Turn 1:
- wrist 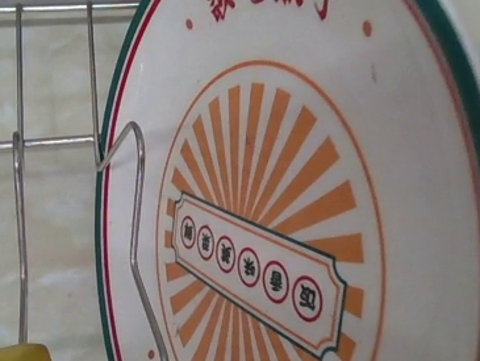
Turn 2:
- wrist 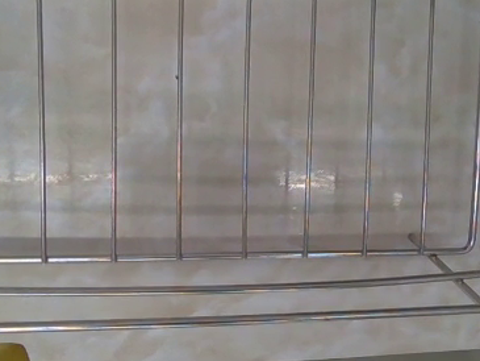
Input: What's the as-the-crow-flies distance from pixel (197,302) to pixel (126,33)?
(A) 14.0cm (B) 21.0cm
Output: A
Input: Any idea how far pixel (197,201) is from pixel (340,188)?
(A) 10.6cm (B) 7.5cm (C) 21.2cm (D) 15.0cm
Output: B
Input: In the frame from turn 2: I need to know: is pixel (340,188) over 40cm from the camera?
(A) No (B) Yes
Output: A
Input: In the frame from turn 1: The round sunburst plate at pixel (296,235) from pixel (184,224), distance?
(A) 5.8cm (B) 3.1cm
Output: A
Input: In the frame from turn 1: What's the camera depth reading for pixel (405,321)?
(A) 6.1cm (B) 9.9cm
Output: B
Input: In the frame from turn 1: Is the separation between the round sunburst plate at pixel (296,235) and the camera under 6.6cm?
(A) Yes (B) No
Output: B
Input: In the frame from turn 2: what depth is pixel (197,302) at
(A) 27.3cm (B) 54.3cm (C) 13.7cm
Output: A
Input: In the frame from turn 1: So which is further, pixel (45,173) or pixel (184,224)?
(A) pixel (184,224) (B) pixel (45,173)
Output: B
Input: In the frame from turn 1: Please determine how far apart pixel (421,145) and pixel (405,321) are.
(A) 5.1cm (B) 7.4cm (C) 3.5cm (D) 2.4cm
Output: C
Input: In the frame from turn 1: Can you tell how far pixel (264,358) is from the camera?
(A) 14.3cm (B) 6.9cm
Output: A
